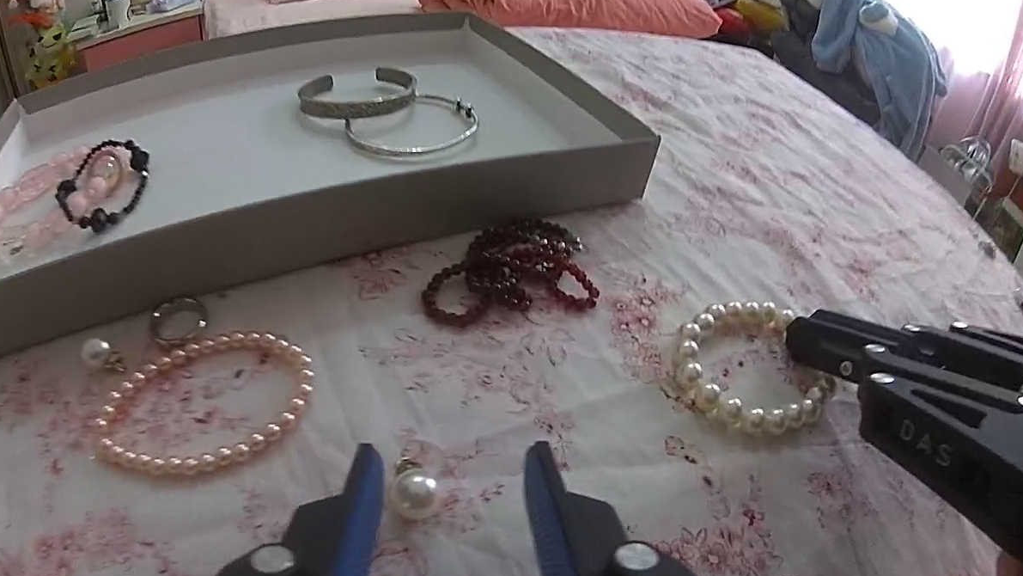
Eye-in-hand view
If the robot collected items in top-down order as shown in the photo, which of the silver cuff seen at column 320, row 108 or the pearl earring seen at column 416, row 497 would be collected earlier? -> the silver cuff
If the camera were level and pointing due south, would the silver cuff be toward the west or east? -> east
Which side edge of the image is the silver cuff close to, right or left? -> left
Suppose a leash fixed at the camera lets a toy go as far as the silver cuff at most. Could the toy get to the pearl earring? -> yes
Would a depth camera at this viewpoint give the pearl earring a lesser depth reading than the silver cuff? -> yes
